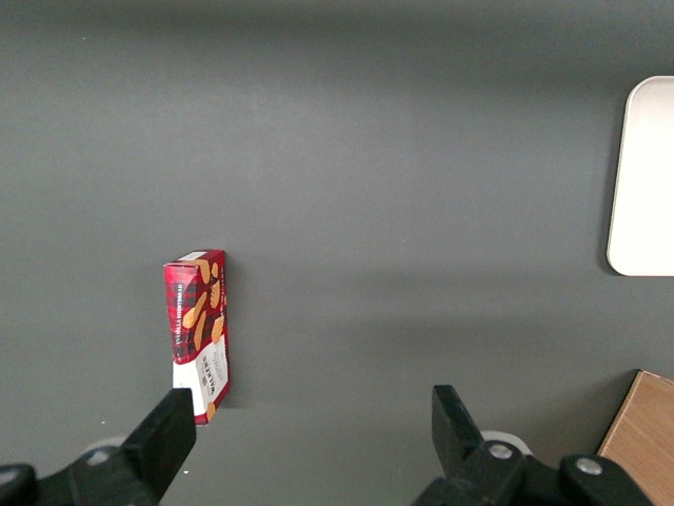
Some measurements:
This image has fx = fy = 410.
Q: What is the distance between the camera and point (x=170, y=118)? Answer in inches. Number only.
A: 20.3
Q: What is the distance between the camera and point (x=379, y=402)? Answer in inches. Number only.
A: 22.9
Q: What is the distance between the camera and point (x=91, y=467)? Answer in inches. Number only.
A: 3.7
